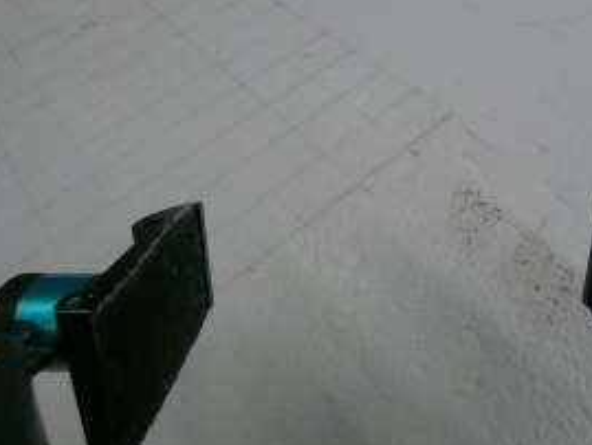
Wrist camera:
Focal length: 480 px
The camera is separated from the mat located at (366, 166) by 17 cm.
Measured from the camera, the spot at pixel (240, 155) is 19 cm away.
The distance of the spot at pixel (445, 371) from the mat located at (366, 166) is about 8 cm.
